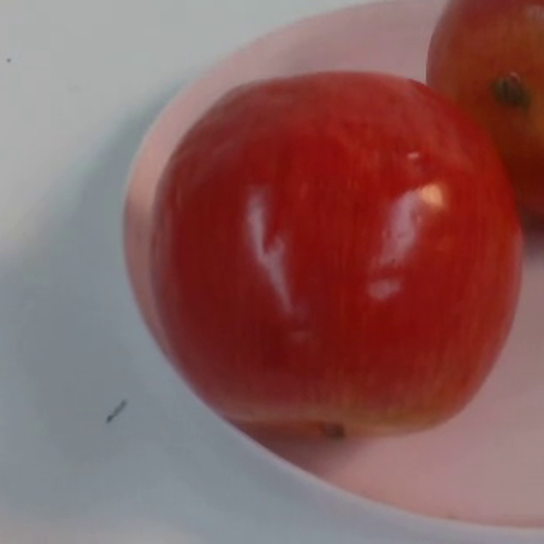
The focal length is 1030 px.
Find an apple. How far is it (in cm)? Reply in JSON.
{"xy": [339, 240], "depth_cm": 19.1}
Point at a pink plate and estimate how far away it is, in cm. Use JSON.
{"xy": [486, 467], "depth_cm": 23.7}
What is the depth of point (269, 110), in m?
0.205
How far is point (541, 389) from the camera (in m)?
0.251
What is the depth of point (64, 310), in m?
0.274
